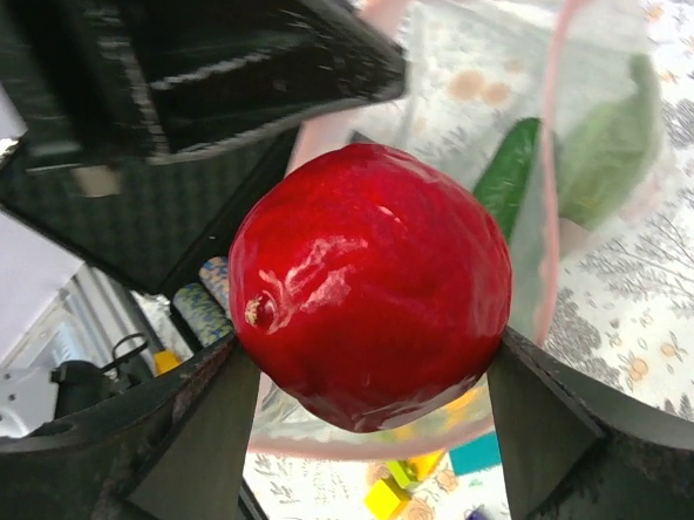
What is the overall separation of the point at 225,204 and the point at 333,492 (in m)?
0.34

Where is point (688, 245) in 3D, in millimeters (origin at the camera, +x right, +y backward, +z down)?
(271, -385, -12)

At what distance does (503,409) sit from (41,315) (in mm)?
826

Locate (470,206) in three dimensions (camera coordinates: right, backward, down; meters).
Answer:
(0.029, -0.119, -0.013)

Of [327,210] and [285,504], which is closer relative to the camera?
[327,210]

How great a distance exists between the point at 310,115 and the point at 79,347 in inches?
26.52

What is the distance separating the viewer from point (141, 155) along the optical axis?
145 millimetres

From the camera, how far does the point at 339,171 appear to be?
0.11 metres

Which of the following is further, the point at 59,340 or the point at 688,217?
the point at 59,340

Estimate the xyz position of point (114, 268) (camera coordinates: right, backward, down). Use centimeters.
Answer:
(-26.1, -58.4, 1.0)

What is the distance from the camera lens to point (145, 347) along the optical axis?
60.8 centimetres

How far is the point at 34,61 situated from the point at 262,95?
0.06 meters

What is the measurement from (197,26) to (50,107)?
42 millimetres

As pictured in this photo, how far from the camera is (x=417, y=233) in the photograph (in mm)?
106

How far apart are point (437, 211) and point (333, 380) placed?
0.04 m

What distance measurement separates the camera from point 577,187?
0.773 ft

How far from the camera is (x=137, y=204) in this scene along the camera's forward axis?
575 millimetres

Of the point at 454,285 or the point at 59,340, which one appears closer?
the point at 454,285

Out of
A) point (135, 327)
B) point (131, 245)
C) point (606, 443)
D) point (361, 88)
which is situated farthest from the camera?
point (135, 327)

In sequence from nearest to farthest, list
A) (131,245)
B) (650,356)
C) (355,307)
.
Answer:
(355,307), (650,356), (131,245)

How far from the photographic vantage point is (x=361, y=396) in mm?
110

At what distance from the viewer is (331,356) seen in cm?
10.7

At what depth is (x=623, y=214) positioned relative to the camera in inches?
16.48
